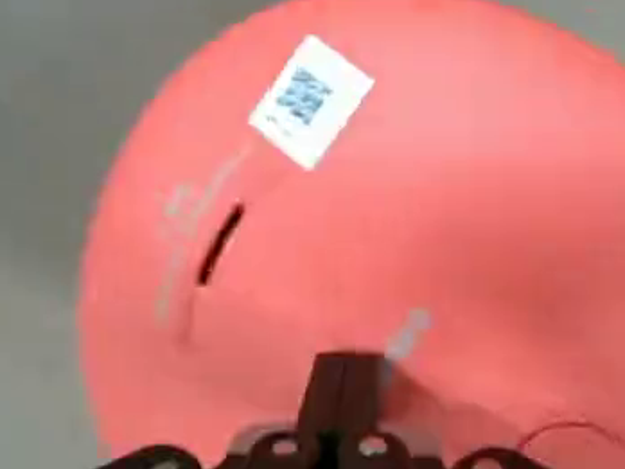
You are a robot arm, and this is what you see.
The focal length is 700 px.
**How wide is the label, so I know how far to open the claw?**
0.019 metres

